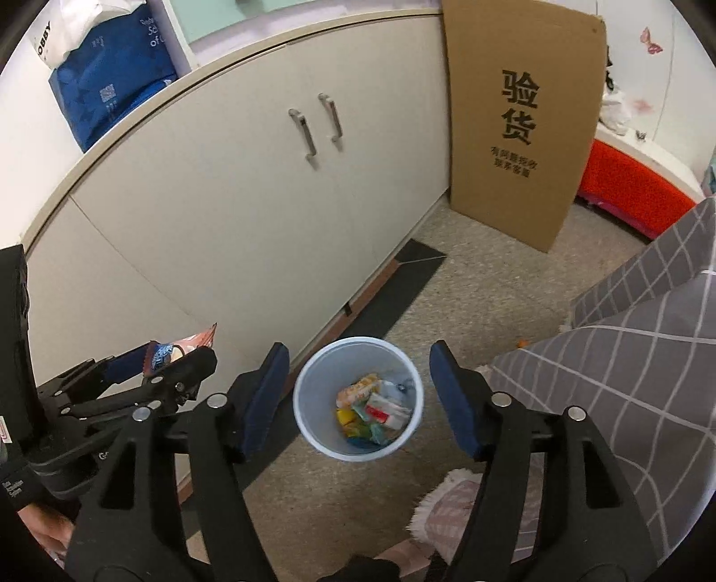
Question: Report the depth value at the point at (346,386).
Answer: 691mm

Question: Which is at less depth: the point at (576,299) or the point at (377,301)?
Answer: the point at (576,299)

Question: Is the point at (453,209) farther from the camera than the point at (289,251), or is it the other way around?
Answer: the point at (453,209)

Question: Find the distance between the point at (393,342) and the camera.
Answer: 805mm

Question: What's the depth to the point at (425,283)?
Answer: 894mm

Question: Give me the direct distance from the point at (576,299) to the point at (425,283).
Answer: 567mm

